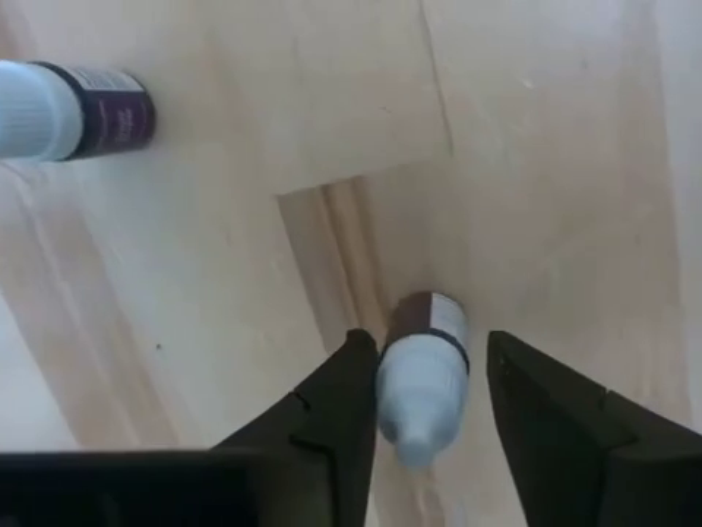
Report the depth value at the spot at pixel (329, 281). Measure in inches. 4.8 in
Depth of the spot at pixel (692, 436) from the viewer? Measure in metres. 0.057 m
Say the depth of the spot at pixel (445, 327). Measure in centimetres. 9.5 cm
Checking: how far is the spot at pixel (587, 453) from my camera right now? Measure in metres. 0.059 m
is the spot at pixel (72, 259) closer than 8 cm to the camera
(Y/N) N
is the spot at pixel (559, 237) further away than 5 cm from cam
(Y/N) Y
